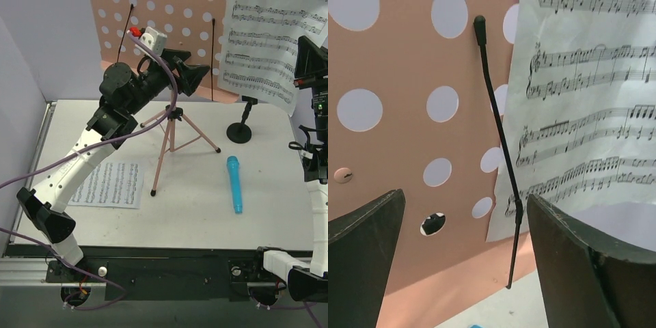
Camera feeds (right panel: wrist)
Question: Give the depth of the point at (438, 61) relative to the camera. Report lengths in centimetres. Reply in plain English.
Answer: Seen from the camera, the point at (438, 61) lies at a depth of 13.0 centimetres.

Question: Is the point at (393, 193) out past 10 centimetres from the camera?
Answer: yep

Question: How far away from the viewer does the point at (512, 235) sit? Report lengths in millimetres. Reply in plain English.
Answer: The range from the camera to the point at (512, 235) is 251 millimetres.

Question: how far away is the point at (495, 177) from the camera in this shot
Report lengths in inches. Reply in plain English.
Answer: In camera coordinates, the point at (495, 177) has a depth of 7.9 inches.

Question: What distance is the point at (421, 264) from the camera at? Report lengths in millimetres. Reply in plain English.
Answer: The depth of the point at (421, 264) is 197 millimetres.

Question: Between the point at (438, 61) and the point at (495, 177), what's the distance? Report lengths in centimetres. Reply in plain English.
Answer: Going straight from the point at (438, 61) to the point at (495, 177) covers 9.7 centimetres.

